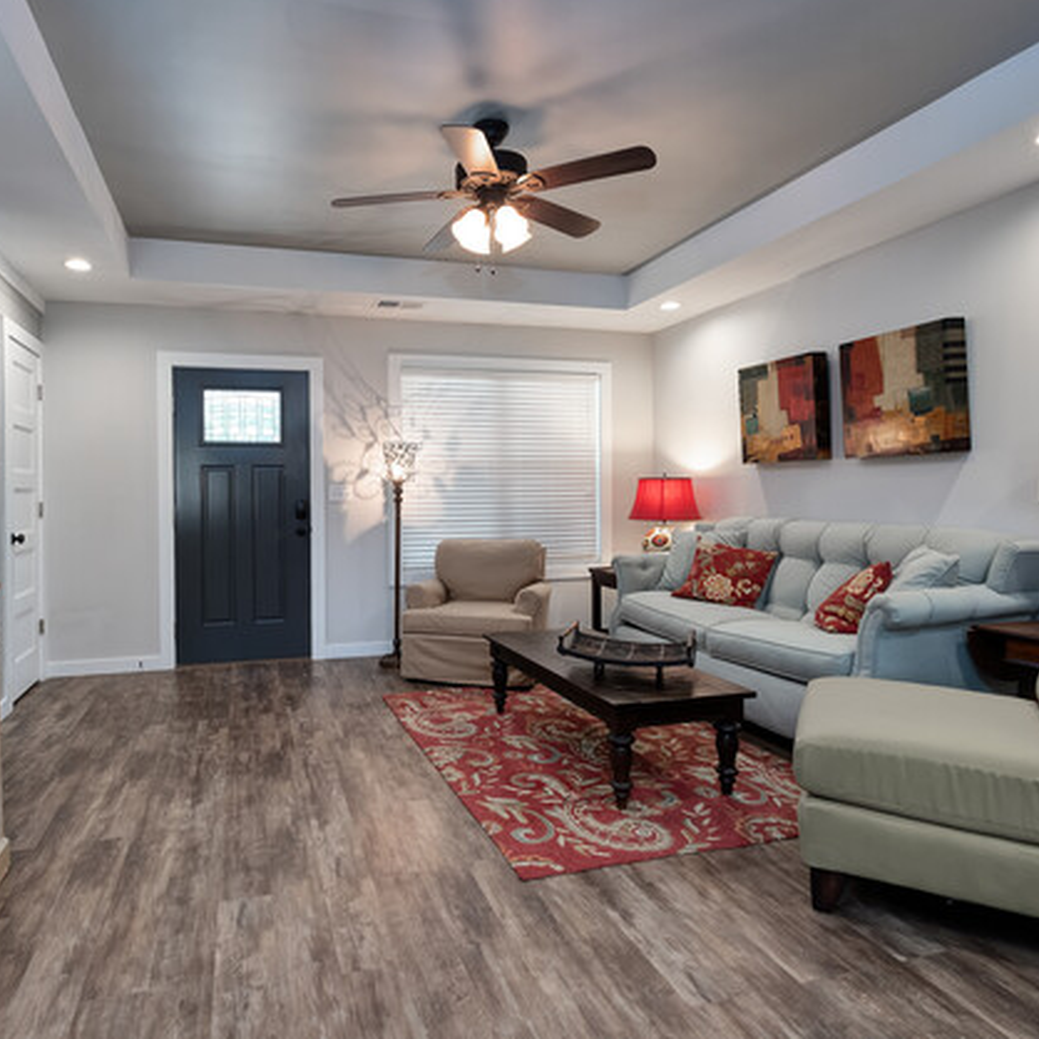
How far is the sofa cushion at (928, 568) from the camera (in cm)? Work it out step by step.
Edge pixels: (894, 570), (959, 563)
True span ≈ 27.7 cm
Span in pixels = √((959 - 894)² + (570 - 563)²) = 65 px
Focal length ≈ 760 px
Depth = focal length × true span / span in pixels = 760 × 27.7 / 65 = 323.9 cm
